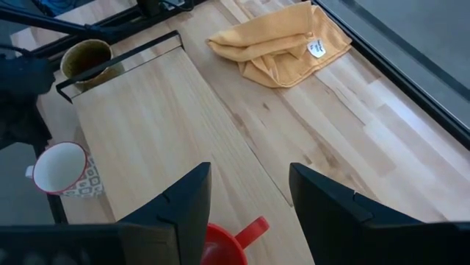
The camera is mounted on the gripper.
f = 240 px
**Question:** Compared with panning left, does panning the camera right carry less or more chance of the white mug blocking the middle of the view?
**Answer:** less

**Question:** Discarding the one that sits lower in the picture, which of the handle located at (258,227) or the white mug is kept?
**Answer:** the white mug

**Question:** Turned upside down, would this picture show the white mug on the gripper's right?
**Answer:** yes

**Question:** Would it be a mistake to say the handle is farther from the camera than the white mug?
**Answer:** yes

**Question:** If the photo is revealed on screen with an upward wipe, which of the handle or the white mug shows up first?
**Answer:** the handle

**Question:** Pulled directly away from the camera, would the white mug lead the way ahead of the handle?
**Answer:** yes

